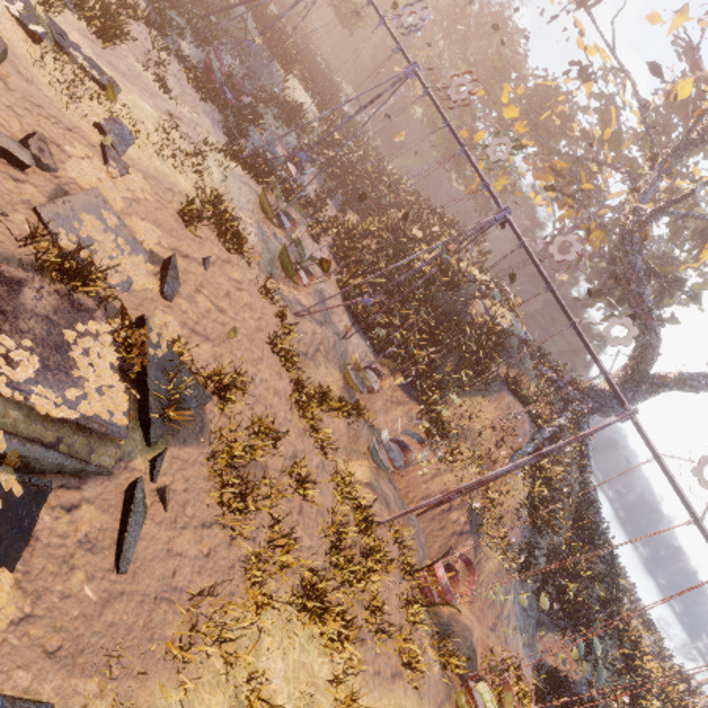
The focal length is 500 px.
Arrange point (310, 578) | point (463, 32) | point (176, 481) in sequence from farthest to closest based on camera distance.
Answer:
point (463, 32), point (310, 578), point (176, 481)

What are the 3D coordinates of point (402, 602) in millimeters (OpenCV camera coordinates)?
(1049, 5337, 10641)

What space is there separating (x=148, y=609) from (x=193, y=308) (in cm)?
561

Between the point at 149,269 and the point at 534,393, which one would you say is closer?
the point at 149,269

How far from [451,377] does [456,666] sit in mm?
9953

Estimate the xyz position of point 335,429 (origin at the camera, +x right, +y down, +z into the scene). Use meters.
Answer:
(-0.47, 1.90, 12.55)

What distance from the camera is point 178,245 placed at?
34.4ft

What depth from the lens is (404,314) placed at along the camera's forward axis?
64.5 ft

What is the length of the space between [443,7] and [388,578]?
195 feet

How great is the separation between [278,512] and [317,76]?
1418 inches

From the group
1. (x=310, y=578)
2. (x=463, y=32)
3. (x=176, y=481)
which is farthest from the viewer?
(x=463, y=32)

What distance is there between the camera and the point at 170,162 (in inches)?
479

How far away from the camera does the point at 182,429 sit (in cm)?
774

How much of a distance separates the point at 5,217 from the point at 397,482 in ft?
40.7

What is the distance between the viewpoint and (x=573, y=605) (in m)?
20.1

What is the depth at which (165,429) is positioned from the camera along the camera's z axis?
728 centimetres

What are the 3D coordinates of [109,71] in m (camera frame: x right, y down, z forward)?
(-5.65, -6.52, 11.87)

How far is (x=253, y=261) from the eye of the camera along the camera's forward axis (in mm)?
13408

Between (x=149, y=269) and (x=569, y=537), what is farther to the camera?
(x=569, y=537)

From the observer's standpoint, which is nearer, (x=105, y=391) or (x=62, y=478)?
(x=62, y=478)

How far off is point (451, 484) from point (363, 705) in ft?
31.0

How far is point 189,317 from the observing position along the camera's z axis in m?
9.46

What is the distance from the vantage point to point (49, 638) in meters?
4.70
